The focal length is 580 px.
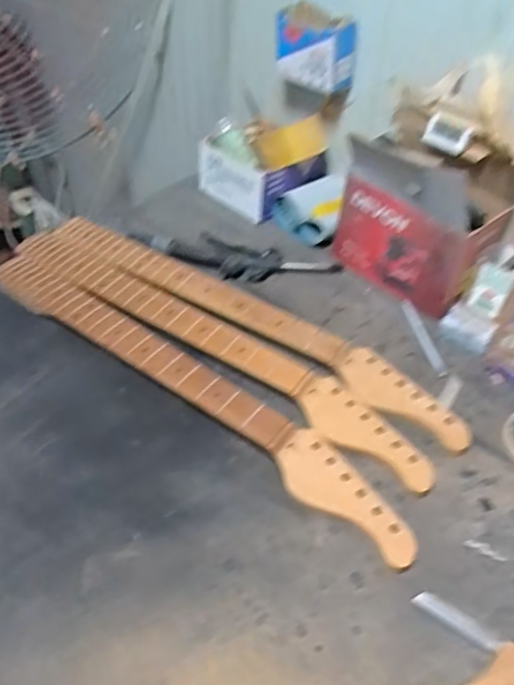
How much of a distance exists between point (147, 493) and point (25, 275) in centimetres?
38.0

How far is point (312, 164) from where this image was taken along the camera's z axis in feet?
3.134

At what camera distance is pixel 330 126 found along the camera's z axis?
0.939m

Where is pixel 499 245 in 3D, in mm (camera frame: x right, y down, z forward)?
(336, -134, 796)

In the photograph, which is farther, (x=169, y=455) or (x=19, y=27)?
(x=19, y=27)

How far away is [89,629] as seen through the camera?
52.4 cm

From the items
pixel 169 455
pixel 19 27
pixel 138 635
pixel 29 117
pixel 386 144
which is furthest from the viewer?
pixel 29 117

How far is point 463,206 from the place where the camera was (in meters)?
0.688

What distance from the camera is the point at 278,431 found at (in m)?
0.648

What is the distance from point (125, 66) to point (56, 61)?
145mm

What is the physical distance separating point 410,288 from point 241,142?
1.218ft

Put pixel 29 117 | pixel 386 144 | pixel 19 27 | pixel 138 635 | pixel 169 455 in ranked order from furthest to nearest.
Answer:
pixel 29 117 > pixel 19 27 > pixel 386 144 > pixel 169 455 > pixel 138 635

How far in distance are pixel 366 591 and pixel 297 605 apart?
0.225ft

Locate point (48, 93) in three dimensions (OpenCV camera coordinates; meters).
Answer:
(-0.388, -0.463, 1.089)

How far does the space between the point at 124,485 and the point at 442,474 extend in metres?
0.347

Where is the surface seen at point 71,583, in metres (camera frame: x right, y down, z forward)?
(-0.175, 0.228, 0.549)

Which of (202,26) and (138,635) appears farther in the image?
(202,26)

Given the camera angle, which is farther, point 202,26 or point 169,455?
point 202,26

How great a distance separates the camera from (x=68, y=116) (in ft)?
3.789

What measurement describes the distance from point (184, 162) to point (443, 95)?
2.925ft

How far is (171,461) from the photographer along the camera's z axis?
64.0 cm

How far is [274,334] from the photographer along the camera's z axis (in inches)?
29.31

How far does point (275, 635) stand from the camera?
1.727ft
